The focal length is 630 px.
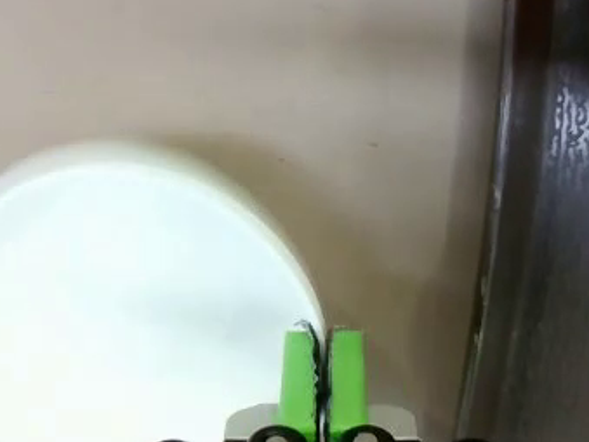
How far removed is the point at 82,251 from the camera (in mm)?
176

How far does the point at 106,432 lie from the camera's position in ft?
0.639

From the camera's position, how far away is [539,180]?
0.597 feet

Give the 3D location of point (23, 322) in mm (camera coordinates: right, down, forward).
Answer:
(-85, 32, 183)

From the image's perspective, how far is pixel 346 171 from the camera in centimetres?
19.4

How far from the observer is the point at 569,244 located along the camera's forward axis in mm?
185

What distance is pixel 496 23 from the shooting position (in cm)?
17.7

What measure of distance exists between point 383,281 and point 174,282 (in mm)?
67

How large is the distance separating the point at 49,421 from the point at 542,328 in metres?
0.165

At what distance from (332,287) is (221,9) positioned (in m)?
0.096

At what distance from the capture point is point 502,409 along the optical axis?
0.201 m

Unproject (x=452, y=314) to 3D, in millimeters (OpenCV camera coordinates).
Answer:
(51, 30, 199)

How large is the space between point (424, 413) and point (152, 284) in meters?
0.103

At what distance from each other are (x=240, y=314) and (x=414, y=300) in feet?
0.192

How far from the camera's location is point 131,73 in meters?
0.199

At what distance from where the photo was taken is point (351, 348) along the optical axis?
0.454 ft

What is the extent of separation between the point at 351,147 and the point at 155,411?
0.105 m

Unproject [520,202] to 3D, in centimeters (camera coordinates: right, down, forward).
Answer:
(6.9, -0.5, 18.4)
